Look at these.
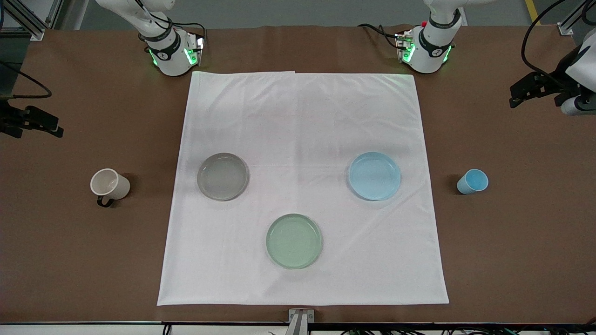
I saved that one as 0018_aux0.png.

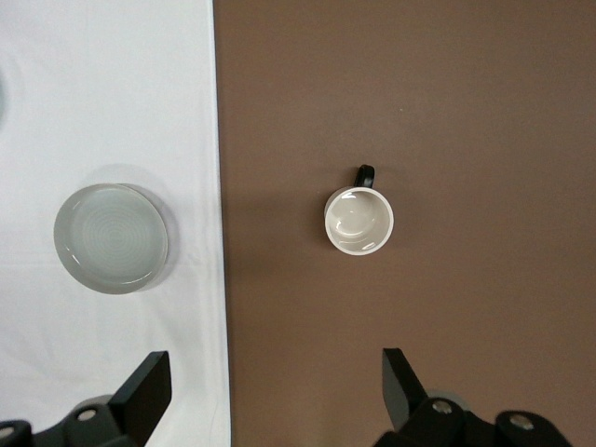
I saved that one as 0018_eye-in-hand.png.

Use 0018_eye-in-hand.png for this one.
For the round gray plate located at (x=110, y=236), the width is 19 centimetres.
